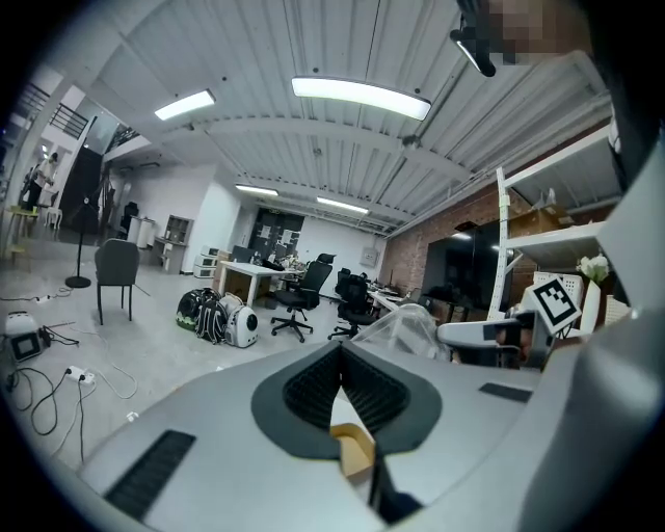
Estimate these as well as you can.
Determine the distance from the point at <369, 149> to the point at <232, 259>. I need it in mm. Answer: 2631
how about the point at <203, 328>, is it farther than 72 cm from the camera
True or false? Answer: true
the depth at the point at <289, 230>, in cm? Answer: 472.9
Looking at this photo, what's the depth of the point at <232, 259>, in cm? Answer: 205.5
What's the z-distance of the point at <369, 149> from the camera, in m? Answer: 2.041
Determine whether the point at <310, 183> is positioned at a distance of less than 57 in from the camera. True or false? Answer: false
